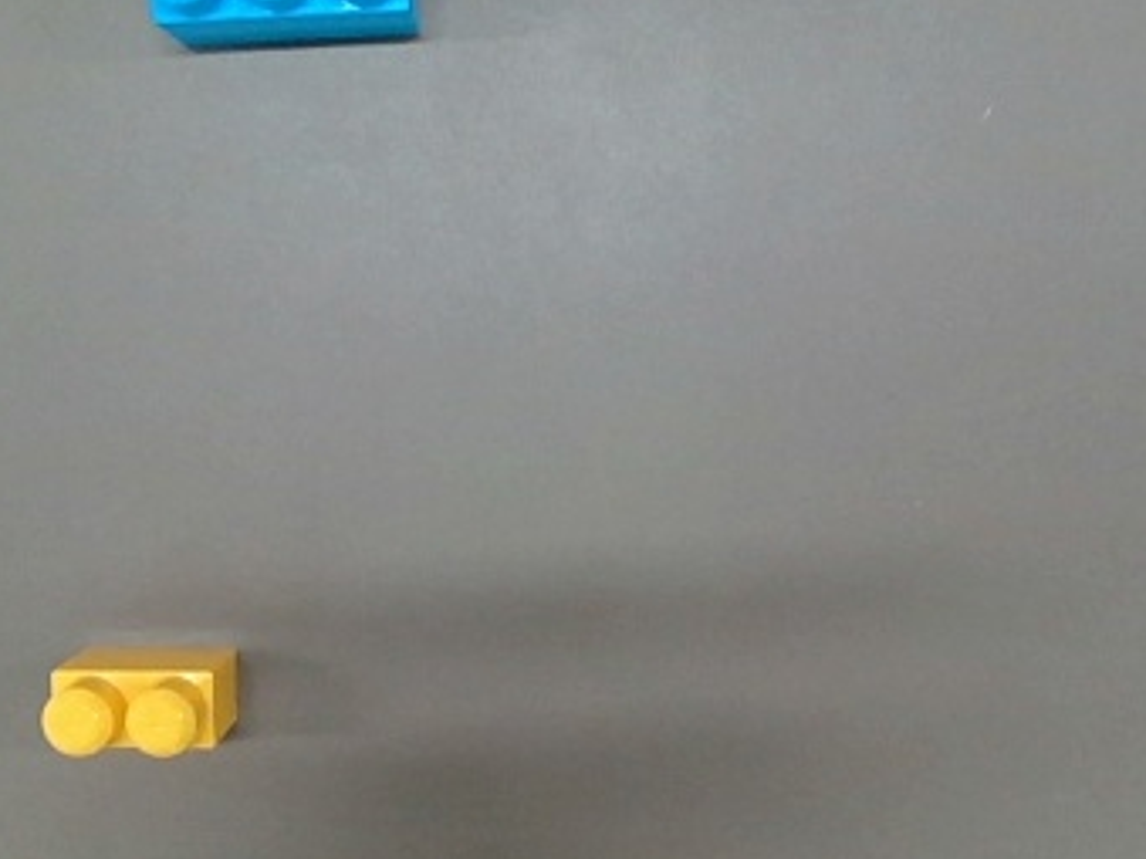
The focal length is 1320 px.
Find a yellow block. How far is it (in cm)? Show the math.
Location: (157, 698)
Edges: (49, 701), (234, 701)
Apparent span = 234 - 49 = 185 px
Real span ≈ 6.8 cm
Distance from the camera = focal length × real span / apparent span = 1320 × 6.8 / 185 = 48.5 cm
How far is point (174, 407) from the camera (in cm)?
53.0
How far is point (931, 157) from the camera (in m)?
0.52
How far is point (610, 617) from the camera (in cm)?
54.0
